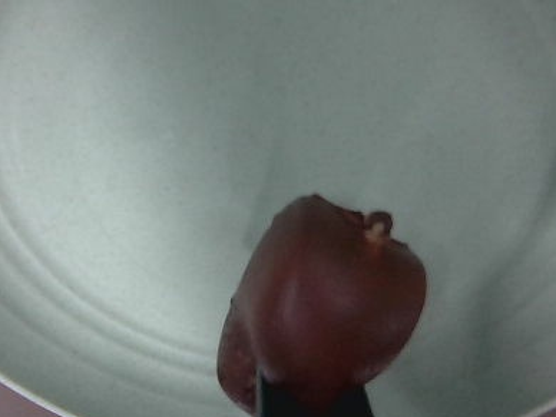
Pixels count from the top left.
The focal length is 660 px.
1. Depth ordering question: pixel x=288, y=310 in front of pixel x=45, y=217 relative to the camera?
Yep
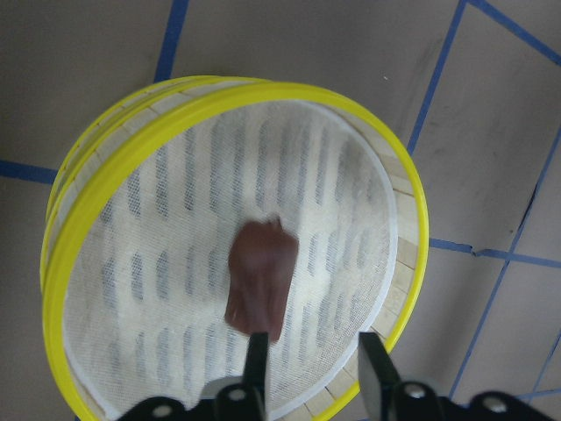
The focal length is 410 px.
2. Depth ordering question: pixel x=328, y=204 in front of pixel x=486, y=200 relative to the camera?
Yep
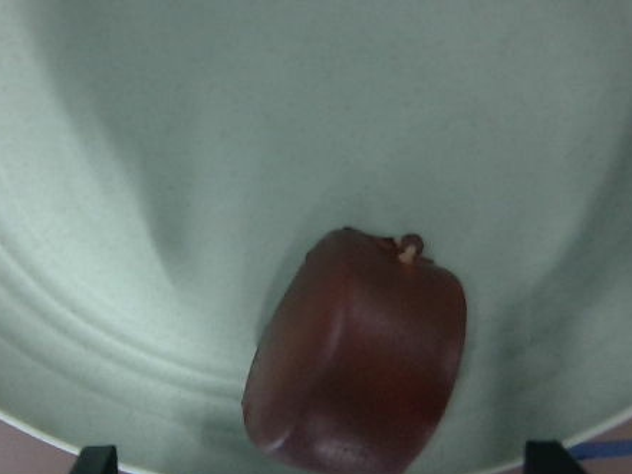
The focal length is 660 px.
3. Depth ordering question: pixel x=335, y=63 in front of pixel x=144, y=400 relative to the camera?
Yep
